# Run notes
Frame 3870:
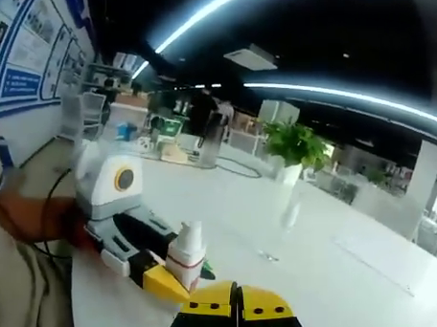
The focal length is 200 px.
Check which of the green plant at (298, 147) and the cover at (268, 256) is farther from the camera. Probably the green plant.
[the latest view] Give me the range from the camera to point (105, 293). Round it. It's about 17 centimeters away.
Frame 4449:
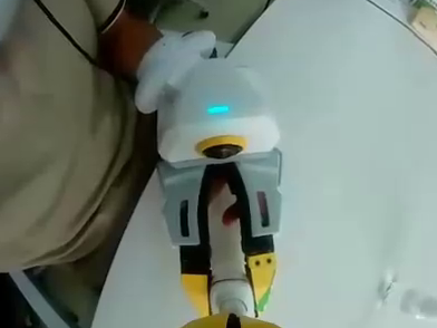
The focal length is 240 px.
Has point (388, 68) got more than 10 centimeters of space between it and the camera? Yes.
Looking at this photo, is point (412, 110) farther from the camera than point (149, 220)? Yes.
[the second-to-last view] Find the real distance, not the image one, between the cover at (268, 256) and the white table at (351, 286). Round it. Around 18 centimeters, point to point.
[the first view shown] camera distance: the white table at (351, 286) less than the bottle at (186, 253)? No.
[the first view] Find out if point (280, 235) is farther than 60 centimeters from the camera No.
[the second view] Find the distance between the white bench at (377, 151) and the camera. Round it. It's roughly 25 centimeters from the lens.
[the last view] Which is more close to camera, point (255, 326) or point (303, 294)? Pretty sure it's point (255, 326).
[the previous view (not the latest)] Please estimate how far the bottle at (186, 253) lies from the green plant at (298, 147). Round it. Straight line: 83 centimeters.
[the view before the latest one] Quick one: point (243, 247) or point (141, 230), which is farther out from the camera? Point (243, 247) is further.
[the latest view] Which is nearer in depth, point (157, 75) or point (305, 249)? Point (157, 75) is closest.
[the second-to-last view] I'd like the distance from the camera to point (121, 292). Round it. It's 18 centimeters away.
